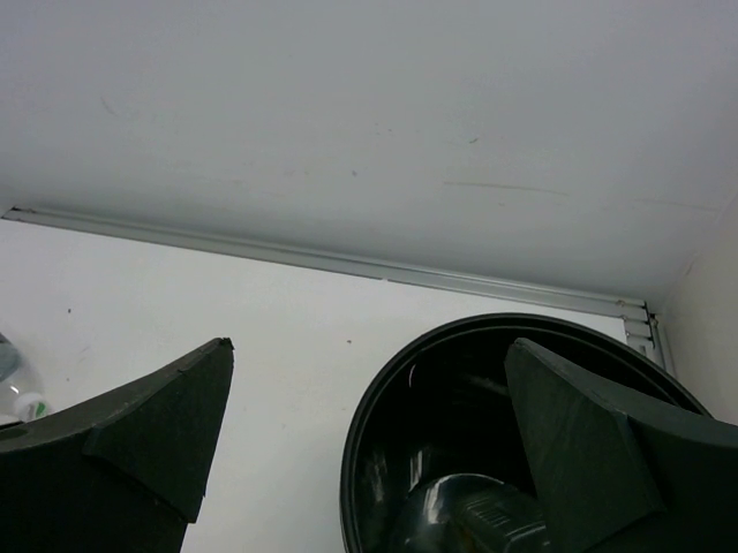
Query: depth from camera for the surface at (539, 89)
[millimeters] Format: JSON
Result: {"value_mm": 532}
Query: please estimate depth for the surface at (601, 69)
[millimeters] Format: JSON
Result: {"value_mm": 501}
Query: Does the surface at (416, 131) appear closer to the camera than the surface at (256, 161) in this picture? Format: JSON
Result: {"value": true}
Query: is the surface at (618, 230) more distant from the lens than the surface at (313, 252)
Format: JSON
Result: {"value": false}
Query: Measure the straight-line distance from the surface at (416, 131) to the surface at (618, 230). [millimeters] Format: JSON
Result: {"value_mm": 320}
Query: How far from the camera would you say the surface at (99, 430) is, in millimeters? Format: JSON
Result: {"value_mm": 77}
